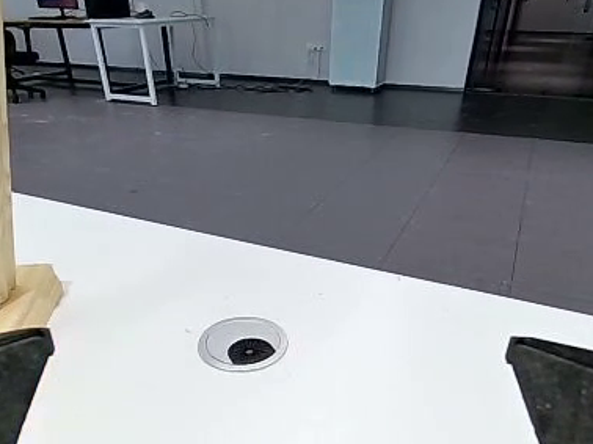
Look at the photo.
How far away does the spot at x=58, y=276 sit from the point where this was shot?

about 37.7 cm

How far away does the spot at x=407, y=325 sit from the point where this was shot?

about 31.7 cm

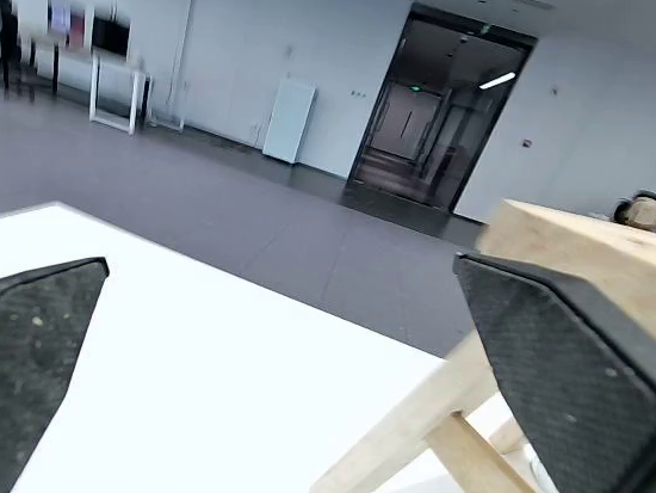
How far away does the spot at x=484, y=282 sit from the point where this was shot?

about 8.8 cm

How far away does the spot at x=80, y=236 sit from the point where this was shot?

about 50.4 cm

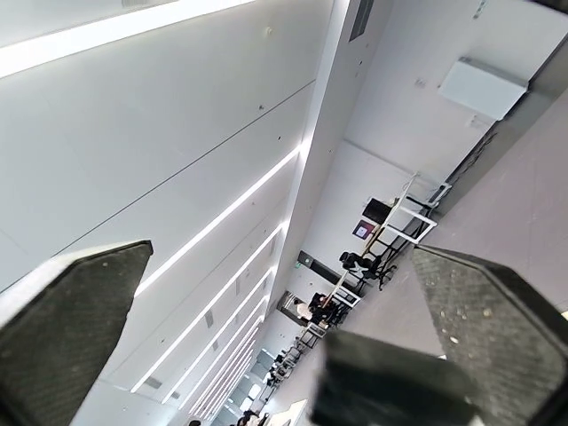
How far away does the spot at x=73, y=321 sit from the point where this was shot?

about 5.9 cm

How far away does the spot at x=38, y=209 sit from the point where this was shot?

about 162.6 cm

